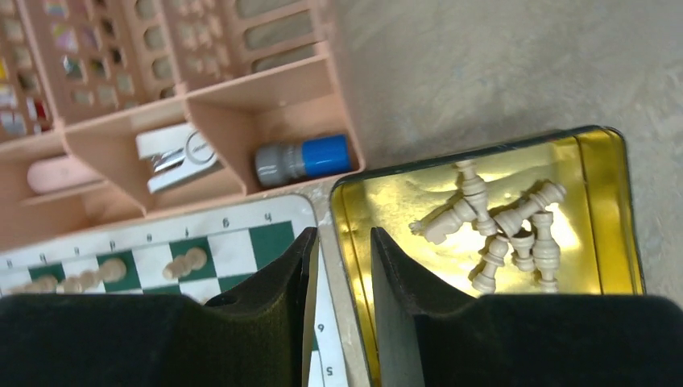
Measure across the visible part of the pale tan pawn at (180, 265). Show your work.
True size ≈ 3.7 cm
Edge pixels: (162, 275), (205, 253)
Size in pixels = √((205 - 162)² + (275 - 253)²) = 48 px
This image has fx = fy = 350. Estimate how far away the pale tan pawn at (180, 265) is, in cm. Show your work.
Distance = focal length × true size / size in pixels = 350 × 3.7 / 48 = 27.0 cm
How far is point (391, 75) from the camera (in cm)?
25.4
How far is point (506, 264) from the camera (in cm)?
25.4
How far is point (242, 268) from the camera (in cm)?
28.8
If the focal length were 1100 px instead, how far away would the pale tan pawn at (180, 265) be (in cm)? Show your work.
Distance = focal length × true size / size in pixels = 1100 × 3.7 / 48 = 84.8 cm
